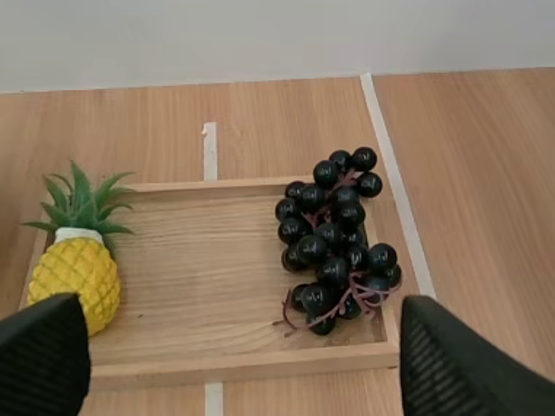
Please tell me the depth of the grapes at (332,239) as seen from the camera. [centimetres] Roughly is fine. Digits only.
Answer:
40
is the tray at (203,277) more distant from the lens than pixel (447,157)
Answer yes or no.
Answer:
no
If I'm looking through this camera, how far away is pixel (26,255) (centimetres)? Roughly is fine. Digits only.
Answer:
46
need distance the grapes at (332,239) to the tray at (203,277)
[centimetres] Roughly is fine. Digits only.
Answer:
11
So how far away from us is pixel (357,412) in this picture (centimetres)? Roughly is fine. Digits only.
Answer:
39
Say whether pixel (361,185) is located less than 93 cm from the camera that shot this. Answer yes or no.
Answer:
yes
